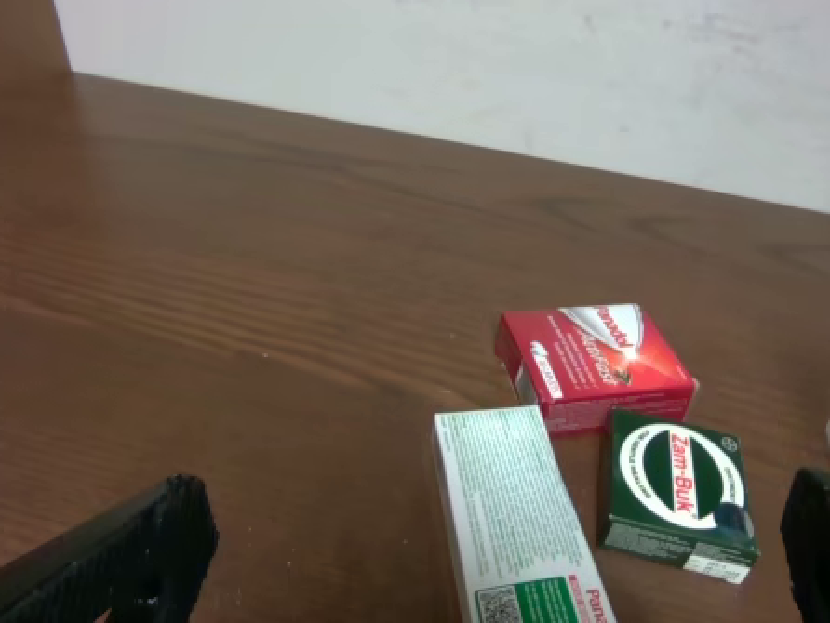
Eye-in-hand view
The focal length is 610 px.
(1) What width must the gripper clear to close on the red box near [589, 361]? No need to be exact.
Solution: 93 millimeters
(2) gripper aperture needed for the green box near [676, 519]? No need to be exact.
Solution: 62 millimeters
(3) Which is the far one, the red box near [589, 361] or the green box near [676, 519]?
Solution: the red box
